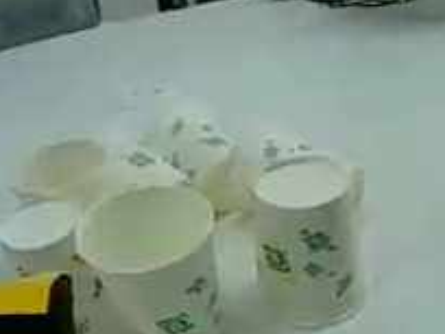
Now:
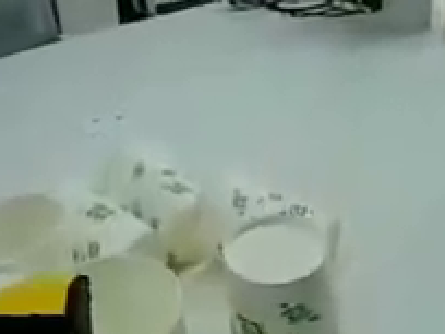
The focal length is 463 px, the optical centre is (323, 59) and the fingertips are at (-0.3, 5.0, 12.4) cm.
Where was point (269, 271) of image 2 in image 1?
[293, 200]
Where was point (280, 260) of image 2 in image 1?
[304, 192]
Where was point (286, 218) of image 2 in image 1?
[313, 161]
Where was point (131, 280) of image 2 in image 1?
[165, 203]
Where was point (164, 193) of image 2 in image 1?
[201, 146]
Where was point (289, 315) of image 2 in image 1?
[309, 242]
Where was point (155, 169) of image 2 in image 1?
[194, 124]
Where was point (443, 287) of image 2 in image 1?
out of view
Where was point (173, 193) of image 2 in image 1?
[210, 146]
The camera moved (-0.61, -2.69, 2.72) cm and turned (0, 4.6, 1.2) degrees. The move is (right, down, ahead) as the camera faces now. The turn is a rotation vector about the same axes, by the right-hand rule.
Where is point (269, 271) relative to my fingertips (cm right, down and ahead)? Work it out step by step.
Match in image 1: (293, 200)
Lens distortion: too large to triangulate
Depth by eye ≈ 19.5 cm
Right of the camera ≈ -2.5 cm
Down from the camera ≈ 9.7 cm
Offset = (right, down, depth) − fingertips = (-2.5, 9.7, 19.5) − (-0.3, 5.0, 12.4) = (-2.2, 4.7, 7.1) cm
If I closed now, would that point be between the fingertips? no
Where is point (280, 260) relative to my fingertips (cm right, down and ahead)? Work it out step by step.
Match in image 1: (304, 192)
Lens distortion: too large to triangulate
Depth by eye ≈ 20.2 cm
Right of the camera ≈ -2.0 cm
Down from the camera ≈ 9.4 cm
Offset = (right, down, depth) − fingertips = (-2.0, 9.4, 20.2) − (-0.3, 5.0, 12.4) = (-1.7, 4.4, 7.8) cm
If I closed now, would that point be between the fingertips? no
